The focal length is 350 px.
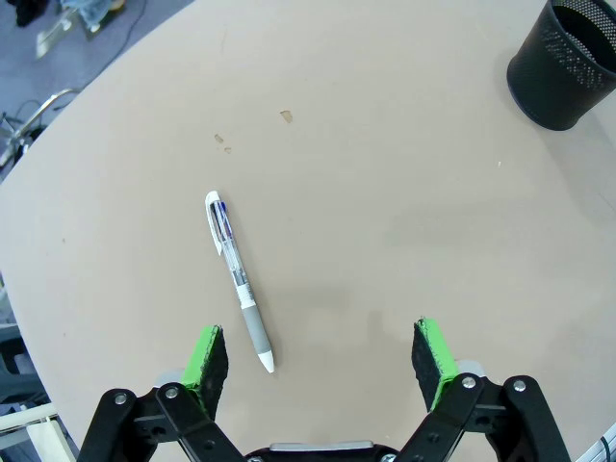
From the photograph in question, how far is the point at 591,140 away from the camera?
22.5 centimetres

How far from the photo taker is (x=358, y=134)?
253 mm

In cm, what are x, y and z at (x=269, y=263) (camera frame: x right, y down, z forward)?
(-2.7, 2.0, 25.2)

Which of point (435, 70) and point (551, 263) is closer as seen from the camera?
point (551, 263)

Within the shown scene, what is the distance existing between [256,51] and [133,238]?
0.19m

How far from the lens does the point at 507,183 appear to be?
0.23 meters

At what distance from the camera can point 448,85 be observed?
0.812ft

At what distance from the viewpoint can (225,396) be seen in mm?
245

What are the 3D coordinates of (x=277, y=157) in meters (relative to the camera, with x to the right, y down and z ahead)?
(-0.023, -0.060, 0.260)

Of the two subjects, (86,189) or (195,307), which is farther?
(86,189)

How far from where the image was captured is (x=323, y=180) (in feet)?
0.83

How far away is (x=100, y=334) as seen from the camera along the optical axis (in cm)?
26.6

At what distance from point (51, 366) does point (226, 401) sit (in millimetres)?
203

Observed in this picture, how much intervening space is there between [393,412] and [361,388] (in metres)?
0.03

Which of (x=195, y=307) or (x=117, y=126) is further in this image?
(x=117, y=126)

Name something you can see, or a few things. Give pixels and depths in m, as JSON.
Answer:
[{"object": "white-silver pen", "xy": [238, 279], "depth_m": 0.246}, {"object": "pen holder", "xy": [563, 63], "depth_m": 0.160}]

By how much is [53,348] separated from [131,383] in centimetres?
10.7

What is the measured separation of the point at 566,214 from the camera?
0.733 feet
